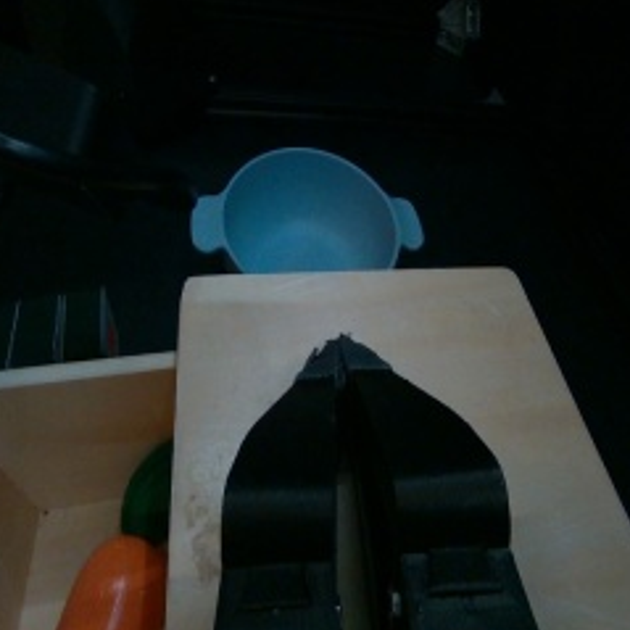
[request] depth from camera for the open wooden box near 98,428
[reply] 0.188 meters
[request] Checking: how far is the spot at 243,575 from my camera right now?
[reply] 0.070 meters
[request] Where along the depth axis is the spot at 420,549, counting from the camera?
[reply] 0.071 meters
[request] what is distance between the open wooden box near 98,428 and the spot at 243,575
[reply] 0.145 meters
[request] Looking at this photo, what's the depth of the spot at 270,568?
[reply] 0.071 meters
